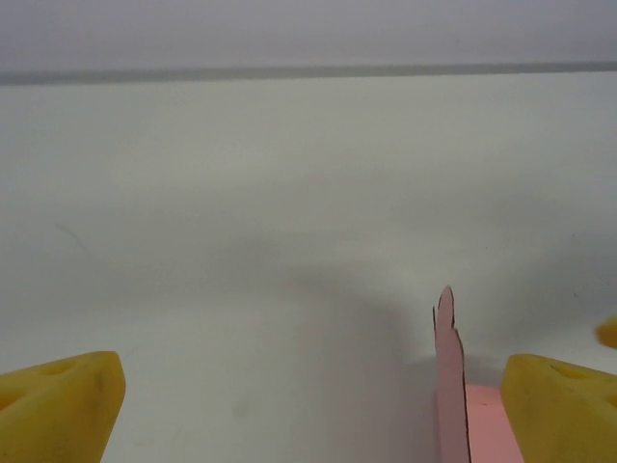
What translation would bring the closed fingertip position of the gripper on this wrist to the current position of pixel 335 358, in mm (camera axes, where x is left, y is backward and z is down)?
(-24, -228, 73)

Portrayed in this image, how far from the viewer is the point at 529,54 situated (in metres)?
0.566

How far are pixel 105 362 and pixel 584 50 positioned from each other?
2.466 feet

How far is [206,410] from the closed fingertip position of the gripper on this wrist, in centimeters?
23.7

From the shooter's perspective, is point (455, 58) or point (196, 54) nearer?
point (196, 54)

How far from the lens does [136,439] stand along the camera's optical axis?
277mm

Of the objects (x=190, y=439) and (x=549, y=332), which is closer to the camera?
(x=190, y=439)

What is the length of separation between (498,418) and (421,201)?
217 mm

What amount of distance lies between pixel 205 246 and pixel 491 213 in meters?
0.306

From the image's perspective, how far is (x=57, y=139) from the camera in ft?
1.328

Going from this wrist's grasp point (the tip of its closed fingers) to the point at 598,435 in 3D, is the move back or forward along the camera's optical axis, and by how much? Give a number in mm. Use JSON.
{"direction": "back", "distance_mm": 30}

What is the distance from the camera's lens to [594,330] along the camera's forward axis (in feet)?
1.174

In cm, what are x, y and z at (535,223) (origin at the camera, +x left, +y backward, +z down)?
(-25.4, -41.5, -0.9)

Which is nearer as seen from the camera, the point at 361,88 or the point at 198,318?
the point at 198,318

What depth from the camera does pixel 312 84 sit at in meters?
0.488

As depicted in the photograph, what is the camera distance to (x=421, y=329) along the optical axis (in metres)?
0.341

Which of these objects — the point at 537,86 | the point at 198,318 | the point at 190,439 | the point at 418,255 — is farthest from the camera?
the point at 537,86

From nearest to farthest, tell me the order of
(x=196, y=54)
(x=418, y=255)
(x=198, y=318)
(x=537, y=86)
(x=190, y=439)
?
(x=190, y=439), (x=198, y=318), (x=418, y=255), (x=196, y=54), (x=537, y=86)

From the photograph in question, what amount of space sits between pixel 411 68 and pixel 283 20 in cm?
19.3

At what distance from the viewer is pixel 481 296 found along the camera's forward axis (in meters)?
0.364

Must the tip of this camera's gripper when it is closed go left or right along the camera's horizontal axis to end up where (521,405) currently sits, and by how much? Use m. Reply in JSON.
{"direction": "right", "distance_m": 0.047}

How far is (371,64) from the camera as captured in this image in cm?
53.0

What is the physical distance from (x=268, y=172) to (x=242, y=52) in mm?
186

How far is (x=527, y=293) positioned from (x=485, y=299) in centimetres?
4.7

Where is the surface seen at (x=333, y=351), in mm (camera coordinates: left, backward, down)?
(-24, -324, 103)

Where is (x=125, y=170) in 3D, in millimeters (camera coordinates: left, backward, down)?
(188, -394, -64)

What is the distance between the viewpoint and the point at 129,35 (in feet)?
1.437
